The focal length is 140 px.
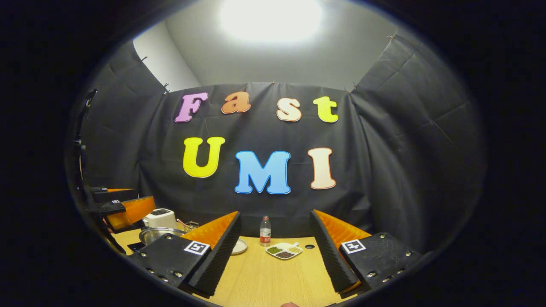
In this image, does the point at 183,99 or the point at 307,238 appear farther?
the point at 183,99

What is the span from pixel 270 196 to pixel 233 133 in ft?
1.785

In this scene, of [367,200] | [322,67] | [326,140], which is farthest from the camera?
[322,67]

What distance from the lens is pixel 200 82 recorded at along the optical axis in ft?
7.597

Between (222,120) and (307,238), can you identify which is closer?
(307,238)

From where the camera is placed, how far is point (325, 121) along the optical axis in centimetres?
95.9

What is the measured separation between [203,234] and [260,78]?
9.798ft

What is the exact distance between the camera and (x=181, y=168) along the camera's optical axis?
2.675 feet

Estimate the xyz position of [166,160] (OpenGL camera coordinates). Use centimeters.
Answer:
(-81.2, -3.1, -80.4)

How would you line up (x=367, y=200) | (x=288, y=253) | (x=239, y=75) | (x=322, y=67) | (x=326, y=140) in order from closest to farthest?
(x=288, y=253) → (x=367, y=200) → (x=326, y=140) → (x=322, y=67) → (x=239, y=75)

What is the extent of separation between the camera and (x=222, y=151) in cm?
89.2

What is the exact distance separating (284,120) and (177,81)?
2.326 m

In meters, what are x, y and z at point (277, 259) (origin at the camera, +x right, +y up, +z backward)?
(0.016, -0.548, -0.475)

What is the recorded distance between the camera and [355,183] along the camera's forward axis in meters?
0.770

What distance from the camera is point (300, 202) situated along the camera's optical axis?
2.617ft

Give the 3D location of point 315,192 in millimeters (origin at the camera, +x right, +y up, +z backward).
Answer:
(262, -254, -807)

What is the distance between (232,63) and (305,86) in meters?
1.895

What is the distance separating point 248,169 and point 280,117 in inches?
19.20

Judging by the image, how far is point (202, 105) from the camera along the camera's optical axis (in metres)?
0.998

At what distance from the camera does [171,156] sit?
0.824m

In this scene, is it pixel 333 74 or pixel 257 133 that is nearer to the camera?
pixel 257 133

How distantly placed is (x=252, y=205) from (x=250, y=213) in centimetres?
6.2

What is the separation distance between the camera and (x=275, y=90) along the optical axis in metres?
1.067
